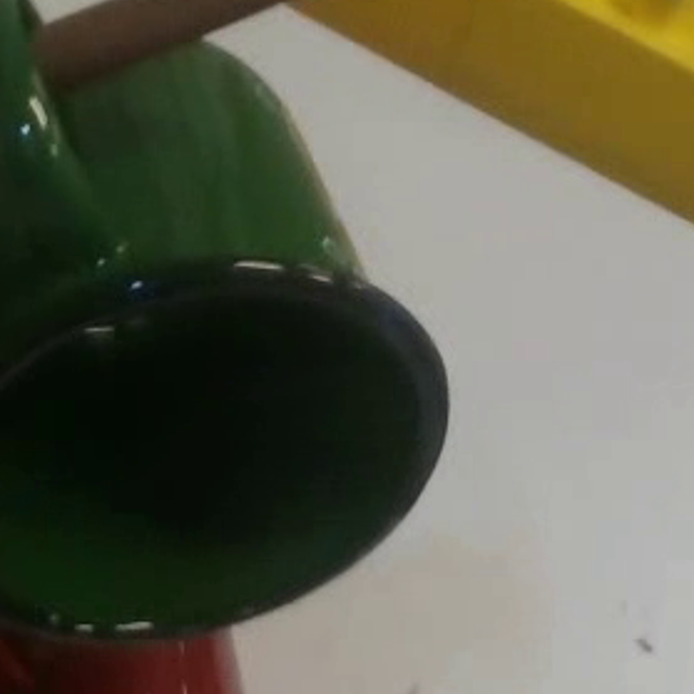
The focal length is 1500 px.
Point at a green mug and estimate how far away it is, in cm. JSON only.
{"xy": [187, 419], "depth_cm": 28.9}
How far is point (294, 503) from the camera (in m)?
0.276
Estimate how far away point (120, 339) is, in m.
0.295
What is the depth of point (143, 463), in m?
0.285
